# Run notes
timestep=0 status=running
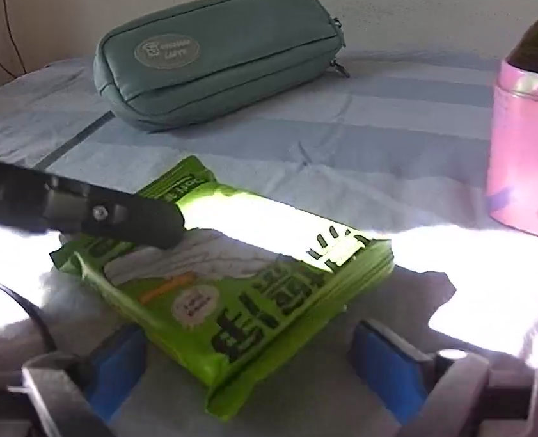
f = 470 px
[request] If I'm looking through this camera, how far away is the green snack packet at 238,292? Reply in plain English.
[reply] The depth of the green snack packet at 238,292 is 15.3 centimeters.
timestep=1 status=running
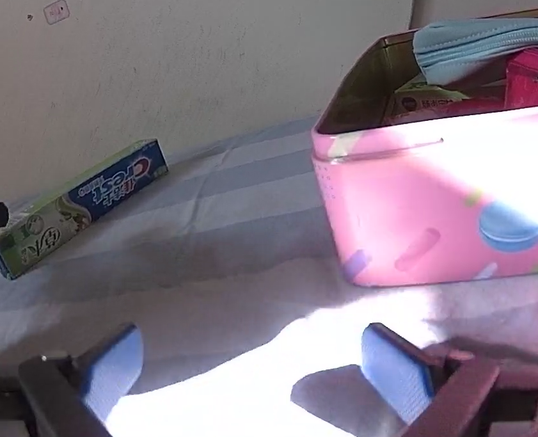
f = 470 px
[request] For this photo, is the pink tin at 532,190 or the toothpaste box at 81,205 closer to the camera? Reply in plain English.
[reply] The nearer to the camera, of the pink tin at 532,190 and the toothpaste box at 81,205, is the pink tin.
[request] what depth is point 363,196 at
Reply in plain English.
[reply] The range from the camera to point 363,196 is 18.3 centimeters.
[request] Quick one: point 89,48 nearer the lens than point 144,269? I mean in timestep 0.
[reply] nope
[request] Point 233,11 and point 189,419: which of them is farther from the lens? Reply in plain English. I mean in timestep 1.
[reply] Of point 233,11 and point 189,419, the one sitting further away is point 233,11.
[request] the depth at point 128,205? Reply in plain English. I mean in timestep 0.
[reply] Point 128,205 appears at a camera distance of 16.7 centimeters.
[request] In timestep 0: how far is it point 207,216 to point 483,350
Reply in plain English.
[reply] Measured point to point, point 207,216 and point 483,350 are 11.9 centimeters apart.
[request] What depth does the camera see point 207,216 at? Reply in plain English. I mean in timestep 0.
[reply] The distance between the lens and point 207,216 is 19.8 centimeters.
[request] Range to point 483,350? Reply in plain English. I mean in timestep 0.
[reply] Along the camera's viewing axis, point 483,350 is 13.6 centimeters out.
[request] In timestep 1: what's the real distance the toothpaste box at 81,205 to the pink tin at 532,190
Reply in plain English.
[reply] The Euclidean distance from the toothpaste box at 81,205 to the pink tin at 532,190 measures 34.7 centimeters.
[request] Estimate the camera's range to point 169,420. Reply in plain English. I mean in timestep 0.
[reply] The camera is separated from point 169,420 by 13.4 centimeters.
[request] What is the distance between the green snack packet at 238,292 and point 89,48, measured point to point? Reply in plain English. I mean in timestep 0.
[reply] The distance of the green snack packet at 238,292 from point 89,48 is about 69.6 centimeters.
